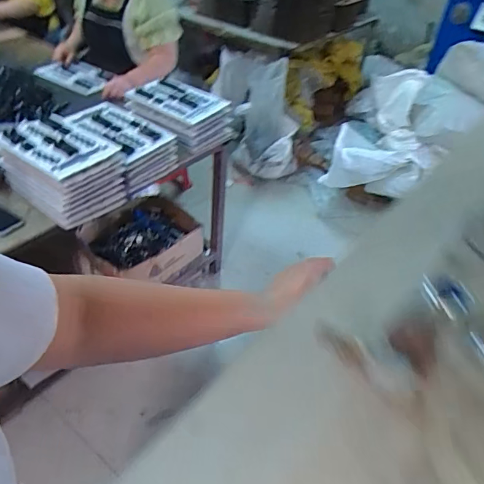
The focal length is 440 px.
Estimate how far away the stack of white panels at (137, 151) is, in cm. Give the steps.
Opposite edges: (93, 106), (157, 182)
Real size ≈ 31.3 cm
Apparent size = √((157 − 93)² + (182 − 106)²) = 99 px
Distance from the camera = focal length × real size / apparent size = 440 × 31.3 / 99 = 139.1 cm
